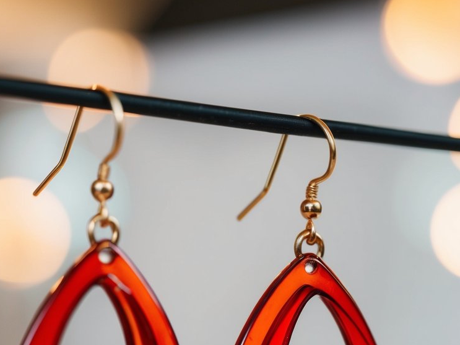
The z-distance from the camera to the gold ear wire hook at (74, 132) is 0.18 m.
